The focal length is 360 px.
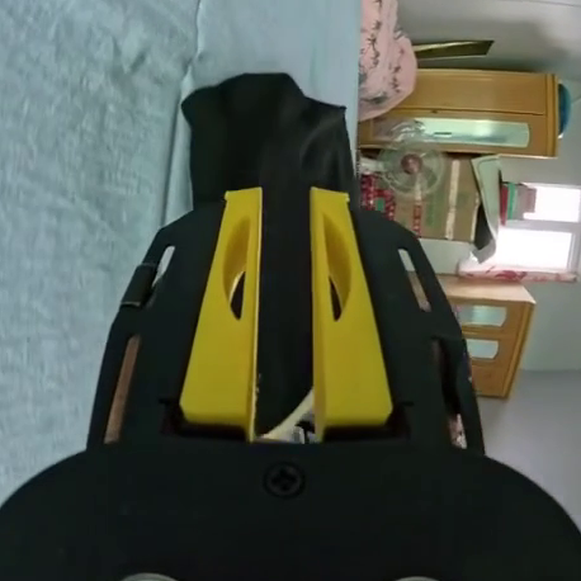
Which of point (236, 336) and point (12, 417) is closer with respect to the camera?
point (236, 336)

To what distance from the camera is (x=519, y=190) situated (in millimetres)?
2896

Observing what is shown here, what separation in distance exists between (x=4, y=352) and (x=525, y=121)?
10.360 feet

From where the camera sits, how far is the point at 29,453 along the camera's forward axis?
17.2cm

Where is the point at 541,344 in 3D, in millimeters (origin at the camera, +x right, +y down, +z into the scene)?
(2623, 702, 3309)

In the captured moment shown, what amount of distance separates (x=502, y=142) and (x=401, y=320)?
3.130 m

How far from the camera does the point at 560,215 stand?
2.906 meters

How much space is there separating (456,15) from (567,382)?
141.90 inches

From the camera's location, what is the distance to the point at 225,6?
9.77 inches

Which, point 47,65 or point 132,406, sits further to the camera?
point 47,65

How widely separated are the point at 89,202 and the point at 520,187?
3633 millimetres

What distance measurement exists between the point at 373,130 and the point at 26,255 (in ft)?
9.734

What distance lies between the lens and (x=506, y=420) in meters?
2.737

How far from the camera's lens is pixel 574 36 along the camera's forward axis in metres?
1.480

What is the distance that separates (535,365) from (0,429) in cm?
438.2

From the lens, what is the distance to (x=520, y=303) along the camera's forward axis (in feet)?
8.826

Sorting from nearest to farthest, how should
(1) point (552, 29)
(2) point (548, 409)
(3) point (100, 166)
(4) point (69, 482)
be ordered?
(4) point (69, 482), (3) point (100, 166), (1) point (552, 29), (2) point (548, 409)

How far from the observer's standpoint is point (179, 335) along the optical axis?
0.259ft

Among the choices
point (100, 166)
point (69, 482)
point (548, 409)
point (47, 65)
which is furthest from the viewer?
point (548, 409)

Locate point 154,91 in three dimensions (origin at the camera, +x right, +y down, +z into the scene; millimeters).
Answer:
(-96, -134, 211)

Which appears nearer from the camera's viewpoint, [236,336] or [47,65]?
[236,336]

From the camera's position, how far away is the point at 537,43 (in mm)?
1739

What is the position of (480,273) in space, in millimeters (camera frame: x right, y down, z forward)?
(1833, -97, 3220)
